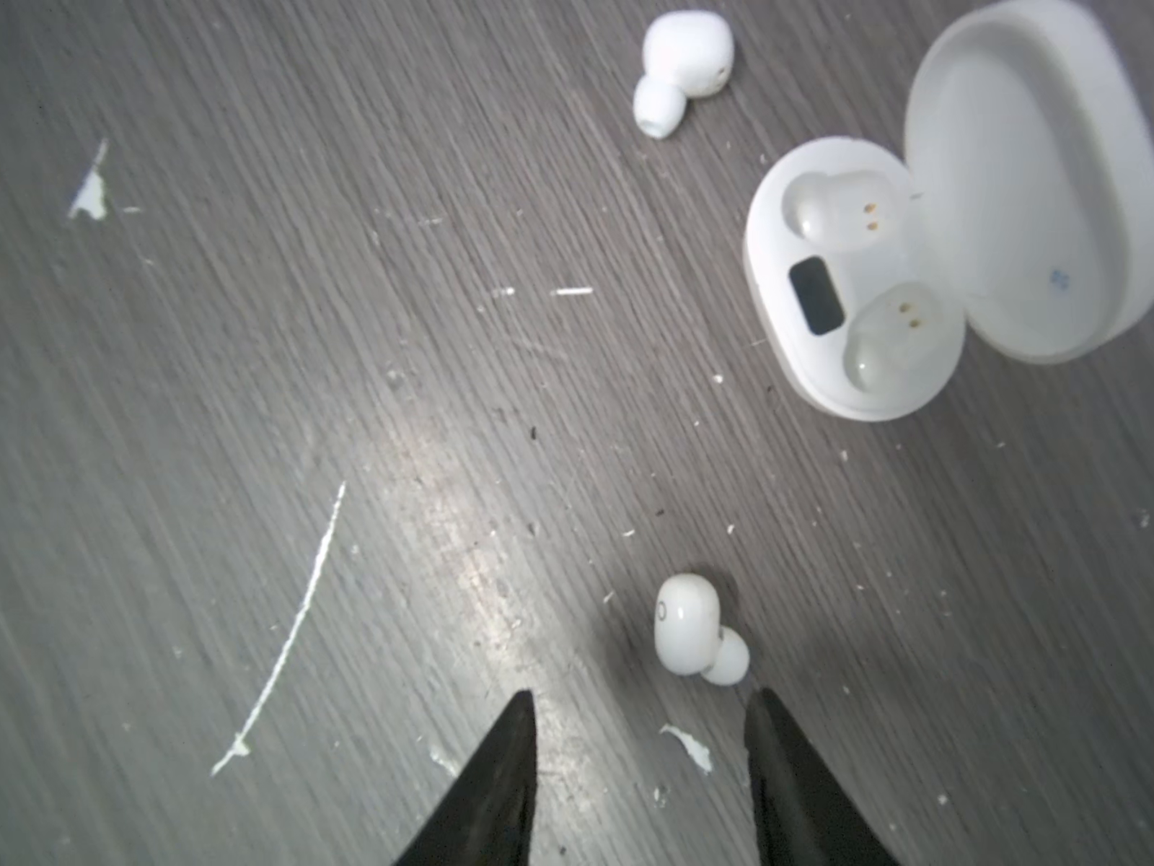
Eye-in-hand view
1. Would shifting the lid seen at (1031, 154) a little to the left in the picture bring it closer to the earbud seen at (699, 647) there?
yes
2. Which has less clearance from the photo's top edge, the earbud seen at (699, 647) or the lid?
the lid
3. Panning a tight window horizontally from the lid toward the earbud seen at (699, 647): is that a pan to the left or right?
left
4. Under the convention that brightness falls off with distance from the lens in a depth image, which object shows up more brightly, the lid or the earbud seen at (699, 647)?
the lid
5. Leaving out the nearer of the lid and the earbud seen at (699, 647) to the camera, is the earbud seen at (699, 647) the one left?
yes
